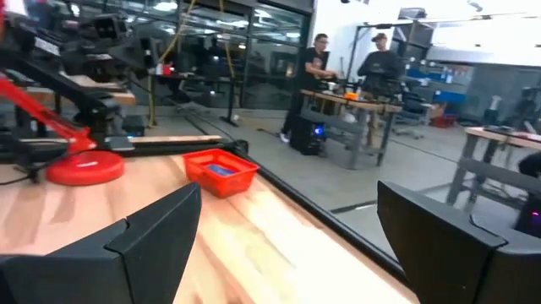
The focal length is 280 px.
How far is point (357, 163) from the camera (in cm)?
378.3
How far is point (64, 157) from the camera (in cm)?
58.3
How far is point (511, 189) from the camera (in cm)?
256.3
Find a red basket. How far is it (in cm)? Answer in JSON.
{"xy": [215, 174], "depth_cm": 57.9}
